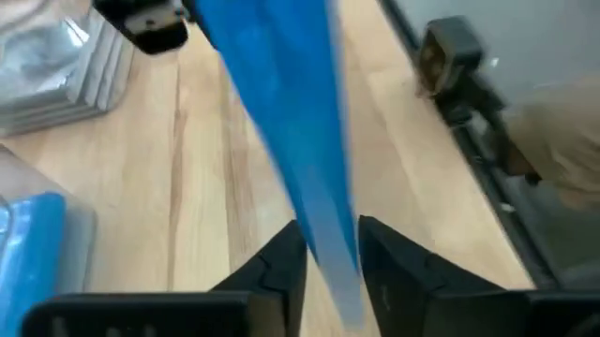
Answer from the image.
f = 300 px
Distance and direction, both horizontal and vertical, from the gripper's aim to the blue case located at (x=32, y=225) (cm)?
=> 21 cm to the left, then 6 cm down
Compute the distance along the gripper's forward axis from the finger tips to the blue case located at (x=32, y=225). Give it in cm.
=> 10 cm
